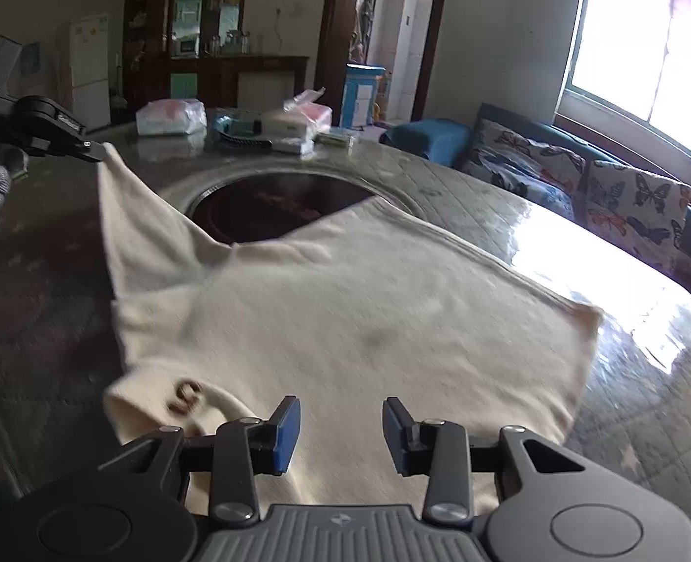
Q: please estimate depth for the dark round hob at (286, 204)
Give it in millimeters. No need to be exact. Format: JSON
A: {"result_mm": 408}
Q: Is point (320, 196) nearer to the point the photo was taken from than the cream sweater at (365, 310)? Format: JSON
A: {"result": false}
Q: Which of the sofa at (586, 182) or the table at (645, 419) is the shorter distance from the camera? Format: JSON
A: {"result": "table"}
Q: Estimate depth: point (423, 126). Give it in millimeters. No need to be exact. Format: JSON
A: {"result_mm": 1528}
